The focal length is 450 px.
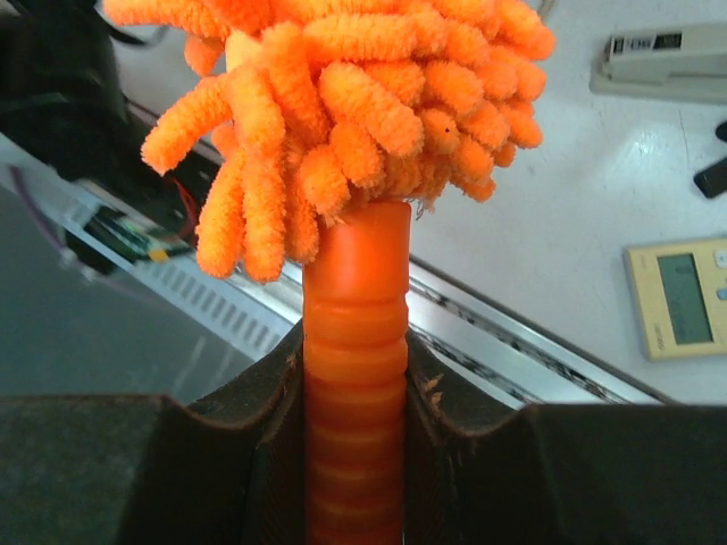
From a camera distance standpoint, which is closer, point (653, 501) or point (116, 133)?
point (653, 501)

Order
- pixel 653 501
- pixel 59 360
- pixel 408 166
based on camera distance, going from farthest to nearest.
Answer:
pixel 59 360 → pixel 408 166 → pixel 653 501

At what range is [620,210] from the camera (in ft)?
1.074

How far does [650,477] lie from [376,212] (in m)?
0.068

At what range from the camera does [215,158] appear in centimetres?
39.0

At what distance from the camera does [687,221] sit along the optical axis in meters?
0.318

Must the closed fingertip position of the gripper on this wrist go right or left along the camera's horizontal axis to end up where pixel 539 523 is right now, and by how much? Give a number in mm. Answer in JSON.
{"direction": "right", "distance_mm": 16}

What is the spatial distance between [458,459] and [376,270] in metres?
0.049

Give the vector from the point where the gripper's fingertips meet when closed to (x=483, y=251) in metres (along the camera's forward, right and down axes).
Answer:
(0.189, 0.093, -0.037)

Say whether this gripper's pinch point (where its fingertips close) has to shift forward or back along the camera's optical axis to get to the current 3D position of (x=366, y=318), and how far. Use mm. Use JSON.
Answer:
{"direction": "back", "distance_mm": 53}

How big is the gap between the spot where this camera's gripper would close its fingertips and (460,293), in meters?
0.202

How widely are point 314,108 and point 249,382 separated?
55 mm

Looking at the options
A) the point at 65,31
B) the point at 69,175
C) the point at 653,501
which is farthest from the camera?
the point at 69,175

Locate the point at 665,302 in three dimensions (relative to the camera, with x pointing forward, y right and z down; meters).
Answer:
(0.298, 0.202, 0.017)

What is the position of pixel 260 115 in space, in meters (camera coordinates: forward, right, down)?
(0.075, -0.017, -0.027)

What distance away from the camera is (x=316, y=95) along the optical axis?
0.080m

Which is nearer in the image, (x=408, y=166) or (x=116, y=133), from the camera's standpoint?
(x=408, y=166)

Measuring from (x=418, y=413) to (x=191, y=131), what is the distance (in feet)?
0.219

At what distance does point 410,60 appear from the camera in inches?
3.24

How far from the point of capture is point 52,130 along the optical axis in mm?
273

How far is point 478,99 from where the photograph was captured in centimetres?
8.5

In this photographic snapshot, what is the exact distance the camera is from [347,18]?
77 millimetres

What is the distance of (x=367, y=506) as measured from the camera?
0.319 feet

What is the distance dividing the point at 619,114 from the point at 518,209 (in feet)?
0.351

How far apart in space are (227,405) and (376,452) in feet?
0.120

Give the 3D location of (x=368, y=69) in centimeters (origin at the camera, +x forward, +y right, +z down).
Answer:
(8.0, 0.1, -3.7)

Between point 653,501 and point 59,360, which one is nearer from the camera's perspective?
point 653,501
